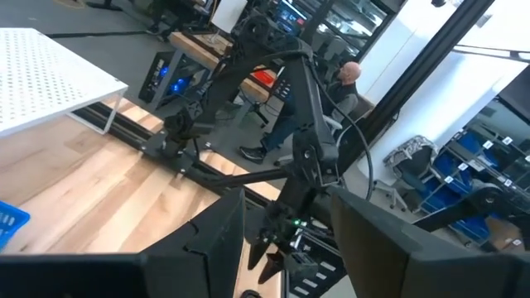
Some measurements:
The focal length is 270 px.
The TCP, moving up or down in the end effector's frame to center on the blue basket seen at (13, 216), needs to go 5.6in down.
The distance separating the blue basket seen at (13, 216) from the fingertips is 16.5in.
